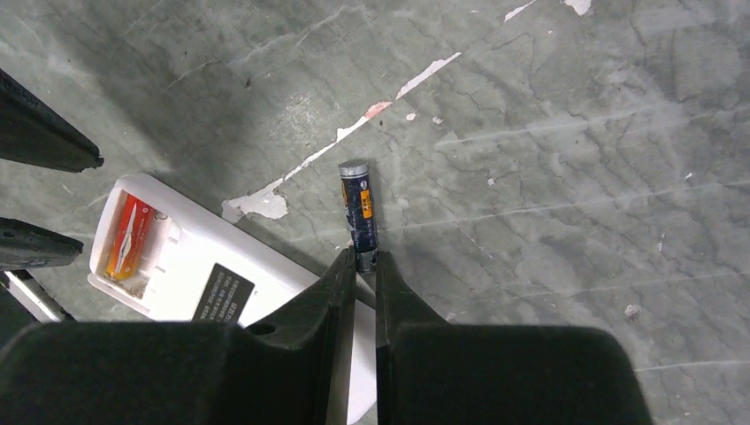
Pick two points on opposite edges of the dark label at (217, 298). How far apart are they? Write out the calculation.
Real size ≈ 1.6 cm
Edges: (204, 291), (241, 310)
Size in pixels = √((241 - 204)² + (310 - 291)²) = 42 px
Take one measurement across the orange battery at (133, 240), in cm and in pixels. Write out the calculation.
Real size ≈ 1.1 cm
Edges: (116, 235), (144, 244)
Size in pixels = √((144 - 116)² + (244 - 235)²) = 29 px
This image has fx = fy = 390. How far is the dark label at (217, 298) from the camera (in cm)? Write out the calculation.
Distance = focal length × real size / size in pixels = 390 × 1.6 / 42 = 14.9 cm
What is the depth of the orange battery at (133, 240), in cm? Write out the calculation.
Distance = focal length × real size / size in pixels = 390 × 1.1 / 29 = 14.8 cm
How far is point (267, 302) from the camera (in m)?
0.146
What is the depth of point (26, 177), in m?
0.165
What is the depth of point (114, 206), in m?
0.144
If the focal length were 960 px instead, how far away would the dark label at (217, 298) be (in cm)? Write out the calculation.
Distance = focal length × real size / size in pixels = 960 × 1.6 / 42 = 36.6 cm
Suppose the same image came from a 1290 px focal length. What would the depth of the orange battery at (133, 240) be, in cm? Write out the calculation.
Distance = focal length × real size / size in pixels = 1290 × 1.1 / 29 = 48.9 cm
